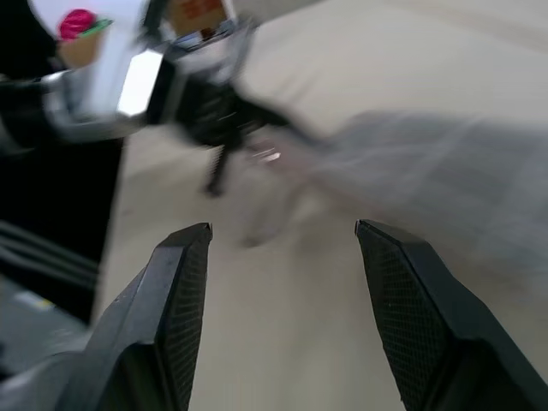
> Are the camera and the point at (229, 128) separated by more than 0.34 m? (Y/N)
N.
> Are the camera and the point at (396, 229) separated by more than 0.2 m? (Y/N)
N.
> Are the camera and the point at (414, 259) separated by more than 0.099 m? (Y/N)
N.
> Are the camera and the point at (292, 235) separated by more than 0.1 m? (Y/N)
Y.
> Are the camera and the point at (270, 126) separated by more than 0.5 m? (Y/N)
N.
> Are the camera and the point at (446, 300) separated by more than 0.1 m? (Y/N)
N.
